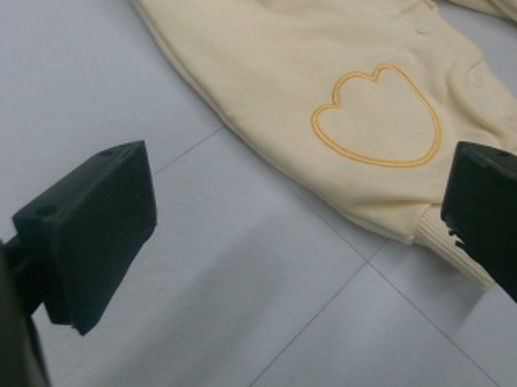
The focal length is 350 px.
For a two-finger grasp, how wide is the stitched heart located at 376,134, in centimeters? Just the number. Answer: 5.7
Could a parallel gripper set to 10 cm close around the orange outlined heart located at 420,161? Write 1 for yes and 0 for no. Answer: 1
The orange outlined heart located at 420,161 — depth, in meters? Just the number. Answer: 0.155
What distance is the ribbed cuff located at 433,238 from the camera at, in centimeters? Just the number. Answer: 13.9
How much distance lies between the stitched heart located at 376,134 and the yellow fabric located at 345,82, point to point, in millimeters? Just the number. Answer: 34
